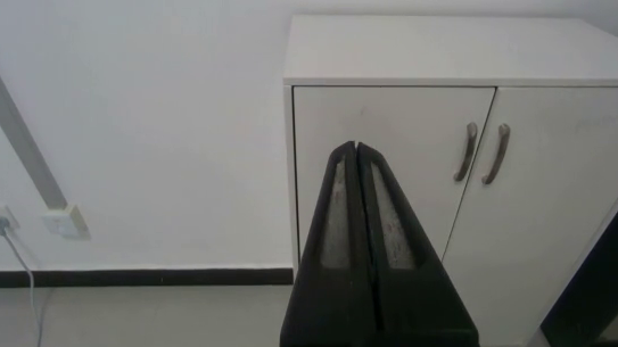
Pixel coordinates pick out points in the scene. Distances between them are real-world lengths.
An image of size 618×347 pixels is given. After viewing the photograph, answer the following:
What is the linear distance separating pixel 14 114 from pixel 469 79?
0.74 m

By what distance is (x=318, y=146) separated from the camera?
0.42 meters

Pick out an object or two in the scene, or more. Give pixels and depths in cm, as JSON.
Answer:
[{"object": "cabinet", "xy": [475, 132], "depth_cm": 41.2}]

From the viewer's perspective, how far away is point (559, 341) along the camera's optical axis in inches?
31.49

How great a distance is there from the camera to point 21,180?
77.0 centimetres

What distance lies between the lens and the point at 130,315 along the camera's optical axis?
0.92 meters

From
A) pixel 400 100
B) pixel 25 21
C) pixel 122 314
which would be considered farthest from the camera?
pixel 122 314

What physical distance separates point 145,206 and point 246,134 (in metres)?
0.29

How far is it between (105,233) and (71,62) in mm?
402

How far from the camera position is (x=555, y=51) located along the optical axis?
0.45 meters

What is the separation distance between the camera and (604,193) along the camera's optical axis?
0.48m

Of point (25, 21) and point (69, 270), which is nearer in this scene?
point (25, 21)

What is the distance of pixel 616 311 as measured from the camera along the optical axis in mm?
649

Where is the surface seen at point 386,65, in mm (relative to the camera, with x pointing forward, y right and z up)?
(400, 84, 117)

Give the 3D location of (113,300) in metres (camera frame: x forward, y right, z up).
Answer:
(0.943, -0.479, -0.313)

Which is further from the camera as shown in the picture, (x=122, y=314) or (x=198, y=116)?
(x=122, y=314)

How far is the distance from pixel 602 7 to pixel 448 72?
1.321 feet

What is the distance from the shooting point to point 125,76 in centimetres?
63.7
